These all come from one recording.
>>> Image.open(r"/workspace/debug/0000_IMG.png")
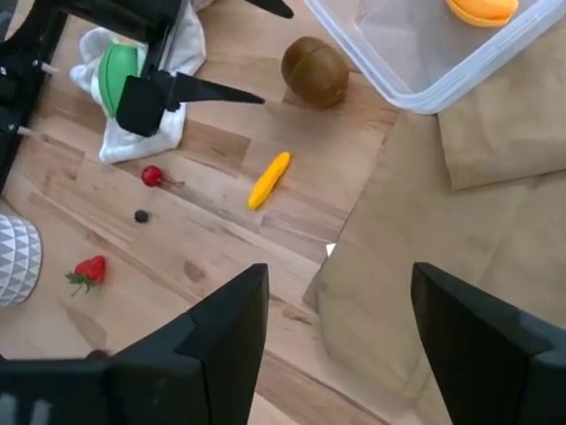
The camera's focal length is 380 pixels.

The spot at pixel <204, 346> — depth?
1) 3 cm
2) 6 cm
2)

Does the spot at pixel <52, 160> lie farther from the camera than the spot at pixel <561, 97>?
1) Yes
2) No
1)

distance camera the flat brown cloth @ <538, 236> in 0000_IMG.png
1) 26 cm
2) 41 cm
1)

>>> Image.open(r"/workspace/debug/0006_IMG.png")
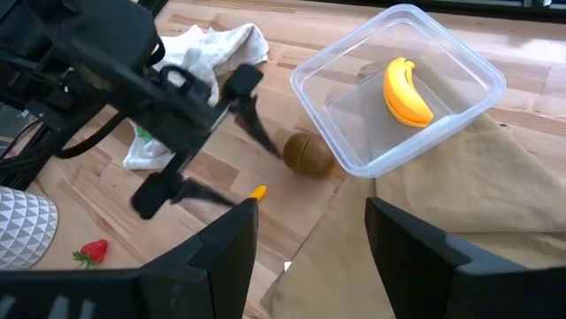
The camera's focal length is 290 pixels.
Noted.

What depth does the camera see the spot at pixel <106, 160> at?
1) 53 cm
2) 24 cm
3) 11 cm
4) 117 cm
1)

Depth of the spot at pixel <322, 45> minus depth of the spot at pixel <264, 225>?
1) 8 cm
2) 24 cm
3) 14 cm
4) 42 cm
1)

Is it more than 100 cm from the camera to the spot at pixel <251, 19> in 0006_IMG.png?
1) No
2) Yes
1)

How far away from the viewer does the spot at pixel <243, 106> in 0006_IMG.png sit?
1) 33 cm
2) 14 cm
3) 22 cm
1)

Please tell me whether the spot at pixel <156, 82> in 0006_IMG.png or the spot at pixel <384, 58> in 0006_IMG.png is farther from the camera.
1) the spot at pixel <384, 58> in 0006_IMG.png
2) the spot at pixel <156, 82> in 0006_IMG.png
1)

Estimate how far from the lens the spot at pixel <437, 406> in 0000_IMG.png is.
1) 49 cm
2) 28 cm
2)

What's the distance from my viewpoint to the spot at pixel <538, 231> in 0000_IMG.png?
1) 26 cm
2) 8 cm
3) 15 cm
1)

